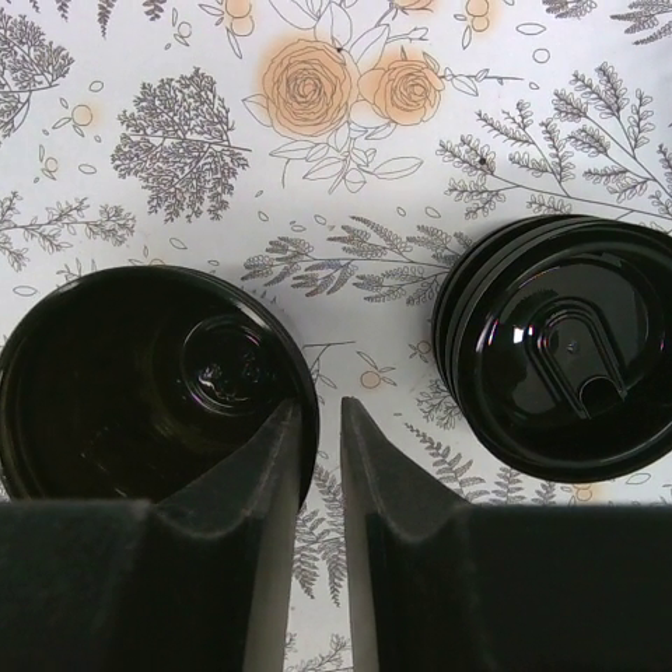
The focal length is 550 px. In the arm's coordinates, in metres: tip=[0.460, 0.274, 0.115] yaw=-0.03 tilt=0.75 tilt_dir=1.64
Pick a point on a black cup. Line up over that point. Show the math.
Black cup: at (139, 374)
Spot straight below the gripper: (342, 357)
Offset right in the image ≈ -0.069 m
Offset up in the image ≈ 0.001 m
Image right, in the arm's axes = (cos(yaw), sin(yaw)) = (cos(-0.03), sin(-0.03)) = (1.000, -0.030)
Image up, in the arm's axes = (-sin(yaw), cos(yaw)) = (0.030, 1.000)
Move = offset right * image right + offset up * image up = -0.069 * (1.000, -0.030) + 0.001 * (0.030, 1.000) = (-0.069, 0.003) m
Goal = tip + move = (0.460, 0.274) + (-0.069, 0.003) = (0.391, 0.277) m
Distance to move = sqrt((-0.069)^2 + 0.003^2) = 0.069 m
Lined up already (within 0.02 m)? 0.069 >= 0.02, so no
